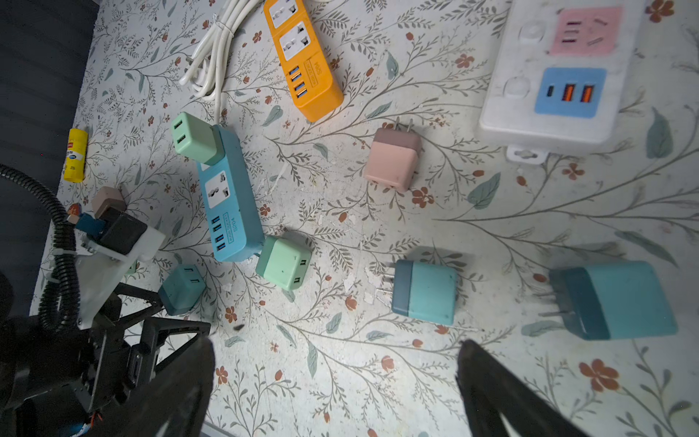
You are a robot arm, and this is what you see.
[request] Treated as a south-up map, would the blue power strip at pixel (230, 197) lie to the south of the paler green plug at pixel (283, 263)?
[reply] yes
[request] Which side of the frame should the arm head for if it wants to avoid the blue power strip at pixel (230, 197): left or right?
[reply] right
